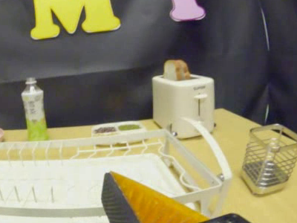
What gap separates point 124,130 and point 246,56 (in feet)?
2.394

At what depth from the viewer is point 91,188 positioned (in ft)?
1.268

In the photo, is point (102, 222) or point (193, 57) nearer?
point (102, 222)

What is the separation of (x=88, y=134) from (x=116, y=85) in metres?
0.269

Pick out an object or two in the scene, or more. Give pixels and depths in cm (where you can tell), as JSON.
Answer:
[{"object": "toaster", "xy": [184, 103], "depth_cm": 61.4}, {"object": "small tray", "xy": [119, 129], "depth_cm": 73.5}, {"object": "white dish rack", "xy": [73, 175], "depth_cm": 42.8}, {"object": "green bottle", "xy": [33, 109], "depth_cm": 58.0}, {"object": "wire basket", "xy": [271, 158]}]

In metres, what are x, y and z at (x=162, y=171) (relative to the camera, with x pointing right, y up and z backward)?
(0.035, -0.129, -0.451)

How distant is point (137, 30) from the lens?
88.7 cm

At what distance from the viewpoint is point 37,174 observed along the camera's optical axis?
1.365 feet

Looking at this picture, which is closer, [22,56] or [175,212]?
[175,212]

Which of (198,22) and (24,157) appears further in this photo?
(198,22)

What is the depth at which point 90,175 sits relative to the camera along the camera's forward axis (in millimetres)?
433

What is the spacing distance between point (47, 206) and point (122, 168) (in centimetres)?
18.0

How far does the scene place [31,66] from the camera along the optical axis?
0.788 metres

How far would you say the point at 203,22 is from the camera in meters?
0.980

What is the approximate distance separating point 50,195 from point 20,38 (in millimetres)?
695

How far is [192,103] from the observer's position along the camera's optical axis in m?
0.611

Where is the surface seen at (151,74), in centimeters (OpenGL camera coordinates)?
(1.3, 16.2, -93.7)

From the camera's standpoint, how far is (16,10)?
0.723 m
